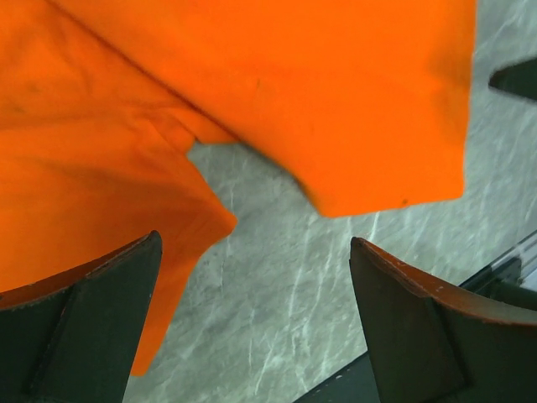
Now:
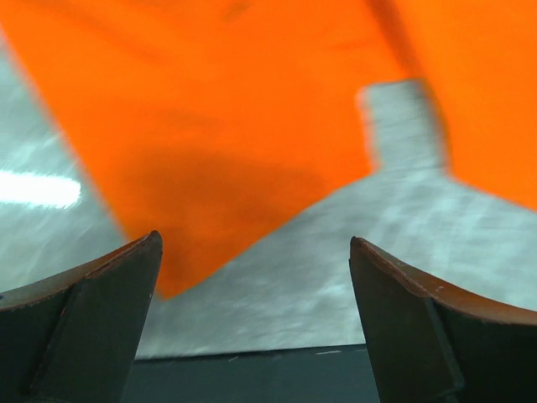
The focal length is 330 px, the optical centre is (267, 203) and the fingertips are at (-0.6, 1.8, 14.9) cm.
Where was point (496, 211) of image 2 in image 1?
[387, 220]
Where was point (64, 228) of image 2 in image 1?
out of view
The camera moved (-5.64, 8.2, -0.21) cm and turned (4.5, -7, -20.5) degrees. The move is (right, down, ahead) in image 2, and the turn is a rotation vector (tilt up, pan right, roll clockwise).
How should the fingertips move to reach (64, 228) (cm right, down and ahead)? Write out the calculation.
Same point in image 1: out of view, so can't triangulate
Depth ≈ 17.1 cm
Right of the camera ≈ -10.7 cm
Down from the camera ≈ 1.3 cm
Offset = (right, down, depth) - fingertips = (-10.7, 1.3, 17.1) - (-0.6, 1.8, 14.9) = (-10.1, -0.5, 2.2) cm
Between the fingers? no
